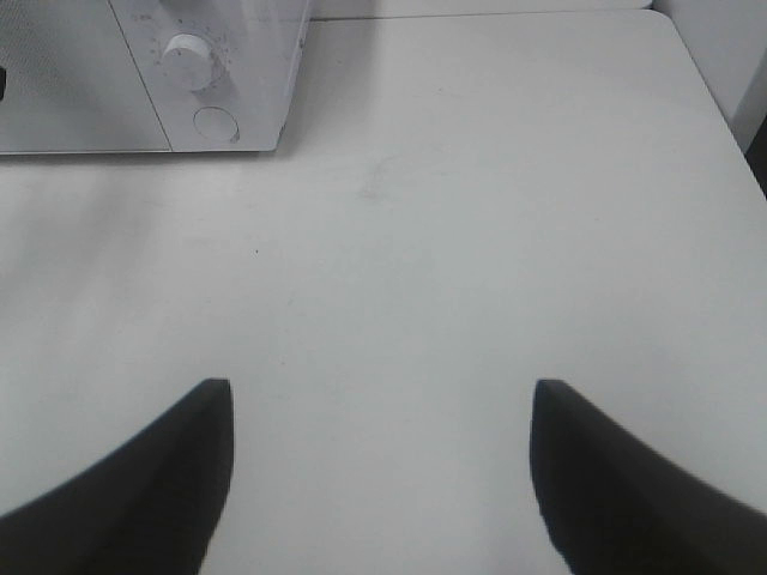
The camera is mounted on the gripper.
In the image from the wrist camera, what shift lines the gripper up on the microwave at (x=145, y=72) in m? Answer in a sentence.
Move 0.175m left and 0.045m up.
